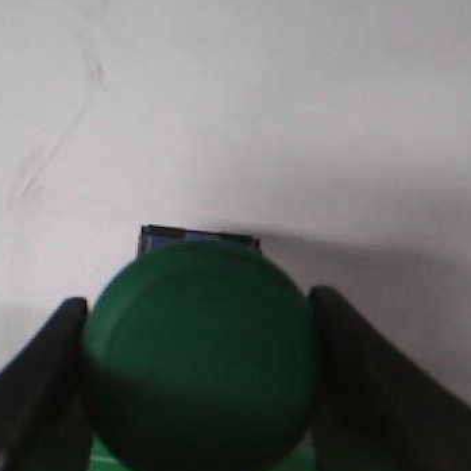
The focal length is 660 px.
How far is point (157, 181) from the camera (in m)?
0.211
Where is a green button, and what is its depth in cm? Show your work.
Position in the image: (201, 347)
Endpoints: (85, 366), (316, 366)
Span in pixels = 316 - 85 = 231 px
True span ~ 3.3 cm
Distance = focal length * true span / span in pixels = 660 * 3.3 / 231 = 9.4 cm
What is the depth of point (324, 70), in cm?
21.1
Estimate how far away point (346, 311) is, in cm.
10.3
